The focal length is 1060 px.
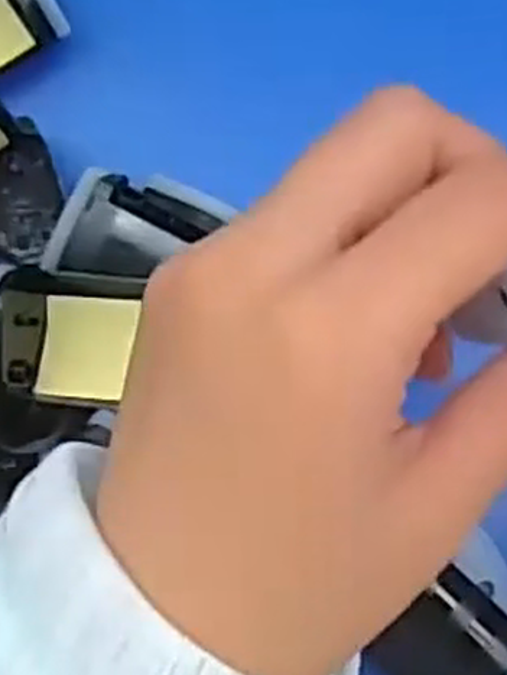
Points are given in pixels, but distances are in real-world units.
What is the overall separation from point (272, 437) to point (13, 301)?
11.8 cm

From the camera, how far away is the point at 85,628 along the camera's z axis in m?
0.172

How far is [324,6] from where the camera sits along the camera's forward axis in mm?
323

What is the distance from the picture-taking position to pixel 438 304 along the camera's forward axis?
162 millimetres

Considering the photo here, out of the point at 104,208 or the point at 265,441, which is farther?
the point at 104,208

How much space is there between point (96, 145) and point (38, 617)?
0.150m

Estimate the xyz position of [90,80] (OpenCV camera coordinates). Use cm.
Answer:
(-4.5, -7.0, 30.2)

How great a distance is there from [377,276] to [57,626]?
3.11 inches

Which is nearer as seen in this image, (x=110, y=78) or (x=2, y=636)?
(x=2, y=636)

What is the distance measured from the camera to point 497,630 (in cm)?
25.9

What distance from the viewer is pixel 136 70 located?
309mm

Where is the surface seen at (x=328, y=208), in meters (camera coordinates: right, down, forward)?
(0.012, -0.020, 0.171)

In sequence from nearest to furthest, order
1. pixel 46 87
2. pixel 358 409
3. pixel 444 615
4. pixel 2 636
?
pixel 358 409
pixel 2 636
pixel 444 615
pixel 46 87

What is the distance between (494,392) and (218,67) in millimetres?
172

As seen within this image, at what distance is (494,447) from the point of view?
175mm

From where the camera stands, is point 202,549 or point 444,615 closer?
point 202,549

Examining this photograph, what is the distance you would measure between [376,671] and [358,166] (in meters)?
0.149

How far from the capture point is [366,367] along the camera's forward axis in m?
0.158

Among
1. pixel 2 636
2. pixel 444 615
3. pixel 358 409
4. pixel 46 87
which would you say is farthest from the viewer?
pixel 46 87

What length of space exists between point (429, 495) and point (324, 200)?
5.1 cm

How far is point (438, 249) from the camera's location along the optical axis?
0.526 feet

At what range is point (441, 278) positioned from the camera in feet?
0.529

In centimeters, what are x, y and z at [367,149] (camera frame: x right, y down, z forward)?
(1.9, -3.0, 17.5)
